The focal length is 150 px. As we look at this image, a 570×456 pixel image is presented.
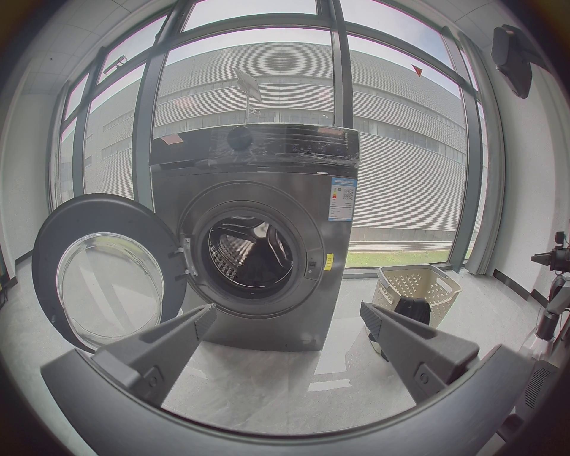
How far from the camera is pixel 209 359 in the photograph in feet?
1.621

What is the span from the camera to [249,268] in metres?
0.567

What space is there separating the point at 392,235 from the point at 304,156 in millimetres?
1139

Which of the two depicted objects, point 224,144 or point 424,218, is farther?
point 424,218

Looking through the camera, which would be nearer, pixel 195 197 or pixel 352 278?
pixel 195 197

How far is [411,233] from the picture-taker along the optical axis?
3.555ft

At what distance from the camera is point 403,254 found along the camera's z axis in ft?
3.772

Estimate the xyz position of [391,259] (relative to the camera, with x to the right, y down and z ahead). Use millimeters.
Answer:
(921, 279, 1160)

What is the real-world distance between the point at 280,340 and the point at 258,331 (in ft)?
0.331

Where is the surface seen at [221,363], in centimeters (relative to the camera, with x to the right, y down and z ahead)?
(-26.9, 57.5, 48.9)

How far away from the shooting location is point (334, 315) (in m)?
0.787

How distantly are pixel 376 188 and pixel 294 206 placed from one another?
2.878 feet

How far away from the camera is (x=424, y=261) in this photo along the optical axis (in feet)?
3.818

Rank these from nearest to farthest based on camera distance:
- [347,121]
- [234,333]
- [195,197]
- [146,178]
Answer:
[195,197], [234,333], [347,121], [146,178]

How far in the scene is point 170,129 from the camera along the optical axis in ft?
2.912

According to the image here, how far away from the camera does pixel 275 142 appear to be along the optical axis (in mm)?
338

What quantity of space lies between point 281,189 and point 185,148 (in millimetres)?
285

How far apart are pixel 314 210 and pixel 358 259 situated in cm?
98.7

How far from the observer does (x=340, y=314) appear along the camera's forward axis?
2.590 ft

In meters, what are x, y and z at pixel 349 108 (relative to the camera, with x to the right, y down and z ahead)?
(0.384, -0.703, 0.726)

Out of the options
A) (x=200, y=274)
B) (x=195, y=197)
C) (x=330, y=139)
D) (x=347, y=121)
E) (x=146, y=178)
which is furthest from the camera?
(x=146, y=178)

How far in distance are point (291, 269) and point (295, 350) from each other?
426 mm

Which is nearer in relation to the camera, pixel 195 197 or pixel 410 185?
pixel 195 197
